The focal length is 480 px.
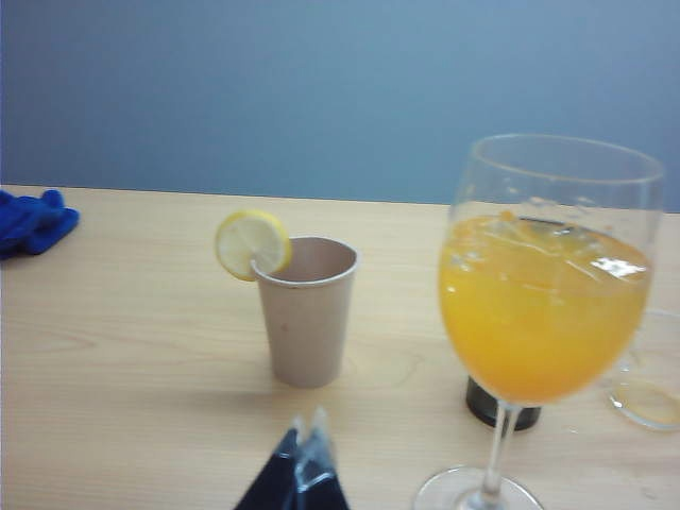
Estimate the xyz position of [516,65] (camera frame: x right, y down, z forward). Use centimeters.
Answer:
(22.0, -25.1, 63.6)

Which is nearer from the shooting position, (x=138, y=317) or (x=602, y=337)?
(x=602, y=337)

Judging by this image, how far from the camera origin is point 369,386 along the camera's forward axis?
35.6 cm

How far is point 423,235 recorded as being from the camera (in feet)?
2.01

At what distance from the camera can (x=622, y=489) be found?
282 mm

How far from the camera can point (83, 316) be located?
428 millimetres

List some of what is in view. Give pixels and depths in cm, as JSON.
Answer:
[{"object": "paper cup", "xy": [309, 310], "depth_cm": 31.3}, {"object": "blue cloth", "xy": [32, 220], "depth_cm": 51.3}, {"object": "goblet", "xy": [544, 308], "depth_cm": 16.1}, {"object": "lemon slice", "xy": [253, 242], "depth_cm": 33.1}]

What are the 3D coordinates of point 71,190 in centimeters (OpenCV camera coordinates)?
(-41.4, -9.8, 72.5)

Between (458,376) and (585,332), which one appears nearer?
(585,332)

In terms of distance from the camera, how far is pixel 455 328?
0.19 m

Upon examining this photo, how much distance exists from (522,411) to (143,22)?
0.64m

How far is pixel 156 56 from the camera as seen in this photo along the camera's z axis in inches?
25.70

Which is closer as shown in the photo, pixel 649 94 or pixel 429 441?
pixel 429 441

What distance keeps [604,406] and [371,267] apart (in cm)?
26.1

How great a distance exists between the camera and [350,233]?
612mm

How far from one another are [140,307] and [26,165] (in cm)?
45.6

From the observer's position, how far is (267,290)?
31.3 centimetres

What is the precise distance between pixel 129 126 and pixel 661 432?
0.71m
